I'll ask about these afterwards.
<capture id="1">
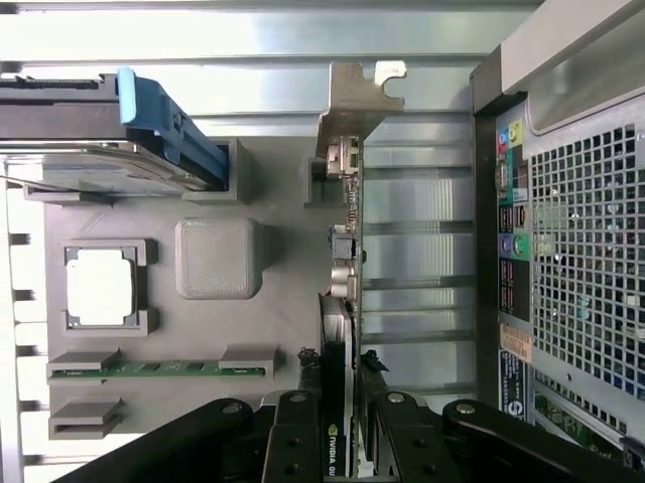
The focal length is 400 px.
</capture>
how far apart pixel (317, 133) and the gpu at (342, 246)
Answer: It comes to 156 millimetres.
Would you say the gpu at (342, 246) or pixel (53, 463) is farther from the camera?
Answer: Pixel (53, 463).
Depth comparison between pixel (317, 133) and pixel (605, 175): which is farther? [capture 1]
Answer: Pixel (317, 133) is more distant.
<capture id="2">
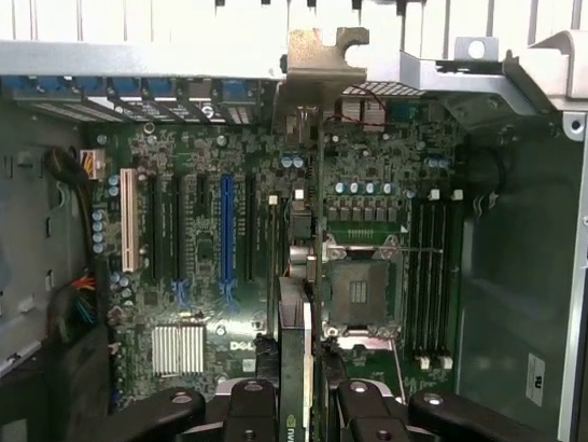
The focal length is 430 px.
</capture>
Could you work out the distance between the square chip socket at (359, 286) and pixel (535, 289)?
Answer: roughly 144 millimetres
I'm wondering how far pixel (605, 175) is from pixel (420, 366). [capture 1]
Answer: 176 millimetres or so.
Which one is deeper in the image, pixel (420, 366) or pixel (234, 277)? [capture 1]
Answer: I think pixel (420, 366).
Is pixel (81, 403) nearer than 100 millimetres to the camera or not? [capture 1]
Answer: no
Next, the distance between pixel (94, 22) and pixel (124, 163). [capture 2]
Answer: roughly 128 millimetres
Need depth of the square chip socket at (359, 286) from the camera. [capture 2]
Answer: About 376 millimetres.
